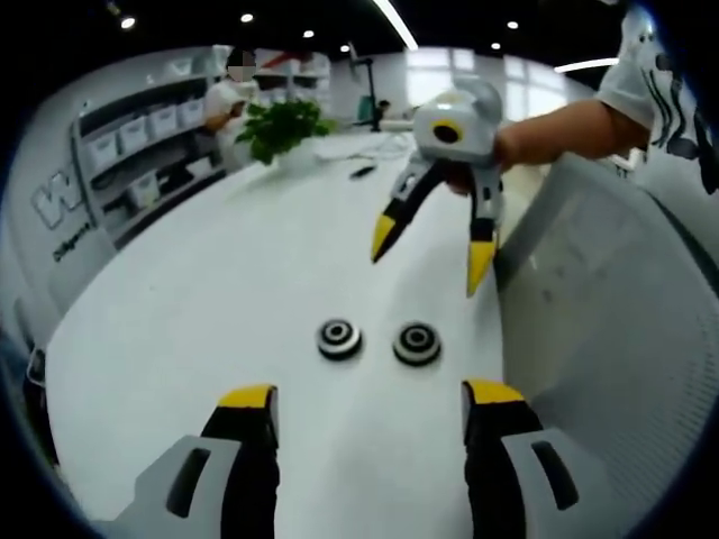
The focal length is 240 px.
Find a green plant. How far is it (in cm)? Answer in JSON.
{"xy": [278, 128], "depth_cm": 63.1}
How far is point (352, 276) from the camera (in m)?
0.31
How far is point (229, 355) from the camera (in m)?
0.22
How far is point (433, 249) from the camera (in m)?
0.34
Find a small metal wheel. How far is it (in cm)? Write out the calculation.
Position in the image: (418, 345)
Edge pixels: (397, 334), (439, 355)
Size in pixels = sqrt((439 - 397)**2 + (355 - 334)**2) = 47 px
Real size ~ 4.2 cm
Distance = focal length * real size / size in pixels = 240 * 4.2 / 47 = 21.4 cm
